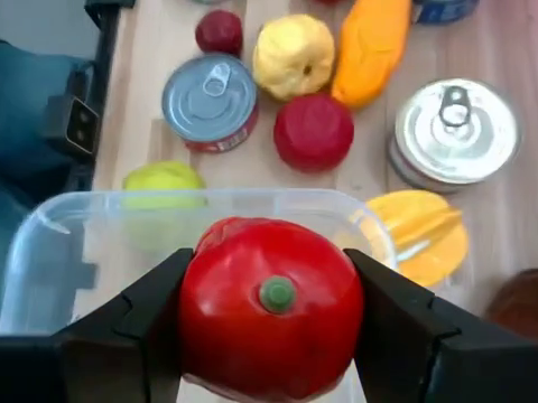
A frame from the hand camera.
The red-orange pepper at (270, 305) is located 3.7 cm from the end effector's fingertips.
